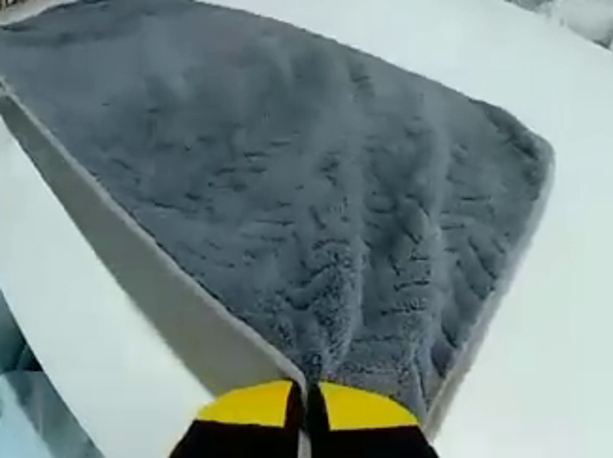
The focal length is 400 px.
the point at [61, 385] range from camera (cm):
14.5
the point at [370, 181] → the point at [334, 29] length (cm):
32.5
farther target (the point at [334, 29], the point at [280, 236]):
point at [334, 29]
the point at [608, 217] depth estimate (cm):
25.9
